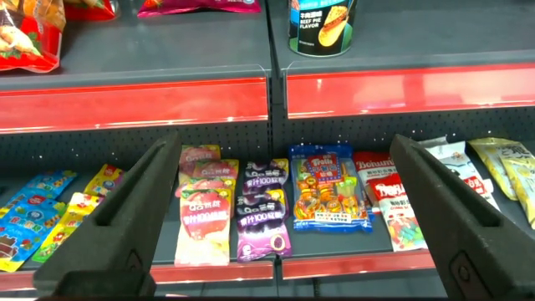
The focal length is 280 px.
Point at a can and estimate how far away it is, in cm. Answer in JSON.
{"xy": [322, 17], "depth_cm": 24.3}
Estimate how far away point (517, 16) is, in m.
0.333
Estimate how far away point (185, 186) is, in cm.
65.4
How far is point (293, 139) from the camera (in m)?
0.711
